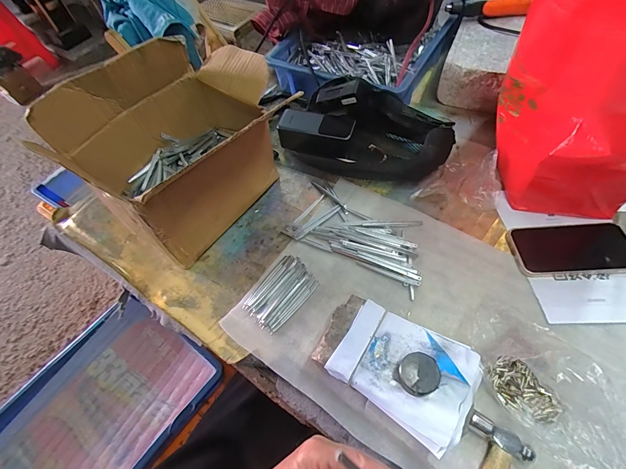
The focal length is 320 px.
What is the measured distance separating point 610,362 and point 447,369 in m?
0.194

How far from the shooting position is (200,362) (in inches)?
25.44

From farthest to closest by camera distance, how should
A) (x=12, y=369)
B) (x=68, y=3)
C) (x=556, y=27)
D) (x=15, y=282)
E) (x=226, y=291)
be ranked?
(x=68, y=3)
(x=15, y=282)
(x=12, y=369)
(x=226, y=291)
(x=556, y=27)

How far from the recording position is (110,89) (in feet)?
1.272

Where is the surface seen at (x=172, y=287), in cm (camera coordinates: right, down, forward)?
(-19.9, 7.5, 45.3)

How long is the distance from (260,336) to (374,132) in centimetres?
41.3

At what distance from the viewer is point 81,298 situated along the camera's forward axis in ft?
3.310

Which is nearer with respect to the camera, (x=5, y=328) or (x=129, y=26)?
(x=129, y=26)

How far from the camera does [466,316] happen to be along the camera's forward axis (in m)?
0.395

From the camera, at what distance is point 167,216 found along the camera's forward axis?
1.247 feet

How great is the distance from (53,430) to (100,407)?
8.3cm

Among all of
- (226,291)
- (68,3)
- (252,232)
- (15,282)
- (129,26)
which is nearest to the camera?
(226,291)

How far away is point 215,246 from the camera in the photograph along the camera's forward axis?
0.489 m

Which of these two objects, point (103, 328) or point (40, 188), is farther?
point (40, 188)

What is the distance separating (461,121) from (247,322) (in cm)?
49.8

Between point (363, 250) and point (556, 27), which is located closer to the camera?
point (556, 27)

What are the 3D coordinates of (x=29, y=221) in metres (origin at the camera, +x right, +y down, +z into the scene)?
(-0.995, -0.046, 1.122)

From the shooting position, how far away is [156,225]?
0.377m

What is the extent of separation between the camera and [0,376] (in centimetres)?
87.8

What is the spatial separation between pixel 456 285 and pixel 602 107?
9.49 inches

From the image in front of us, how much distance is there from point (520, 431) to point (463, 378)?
0.083m

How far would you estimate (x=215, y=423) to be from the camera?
41.4cm

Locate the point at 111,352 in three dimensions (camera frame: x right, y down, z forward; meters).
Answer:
(-0.418, 0.245, 0.663)
